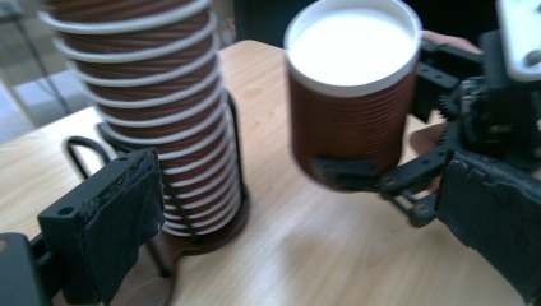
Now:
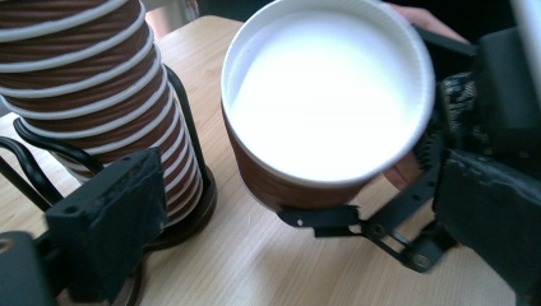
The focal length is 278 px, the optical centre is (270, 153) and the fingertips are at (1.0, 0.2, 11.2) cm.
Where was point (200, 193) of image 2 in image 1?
[238, 205]
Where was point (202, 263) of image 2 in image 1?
[234, 272]
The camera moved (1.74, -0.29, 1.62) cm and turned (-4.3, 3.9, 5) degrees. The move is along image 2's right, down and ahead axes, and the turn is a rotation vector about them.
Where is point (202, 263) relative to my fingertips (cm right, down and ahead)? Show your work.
Match in image 1: (234, 272)
Lens distortion: small
Corrected for the turn = (234, 272) rotated by (4.3, -3.9, -5) degrees = (225, 252)
Disparity in x = 225 - 202 = 23 px
Pixels from centre = 225 - 270 = -45 px
Depth = (focal length × move right - pixels from centre × move ahead) / disparity = (278 × 1.74 - (-45) × 1.62) / 23 = (483.72 - (-72.9)) / 23 = 556.62 / 23 = 24.2 cm
Right of the camera = (x - centre x) × depth / focal length = (202 - 270) × 24.2 / 278 = -5.9 cm
Down from the camera = (y - centre y) × depth / focal length = (263 - 153) × 24.2 / 278 = 9.6 cm
From the fingertips = (right, down, depth) - fingertips = (-5.9, 9.6, 24.2) - (1.0, 0.2, 11.2) = (-6.9, 9.4, 13.0) cm
Between the fingers? no
